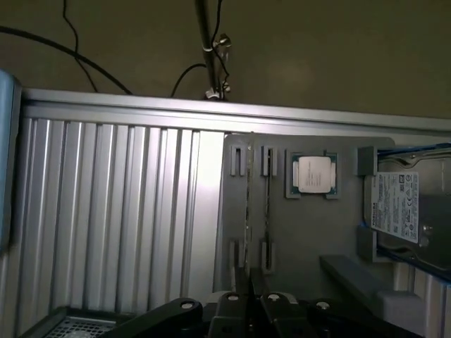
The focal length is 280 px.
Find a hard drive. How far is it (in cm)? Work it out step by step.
Pixel: (407, 195)
Endpoints: (407, 148), (407, 262)
Apparent size = 262 − 148 = 114 px
Real size ≈ 10.5 cm
Depth = focal length × real size / apparent size = 280 × 10.5 / 114 = 25.8 cm
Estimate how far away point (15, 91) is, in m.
0.31
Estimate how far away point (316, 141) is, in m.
0.33
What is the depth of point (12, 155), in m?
0.32
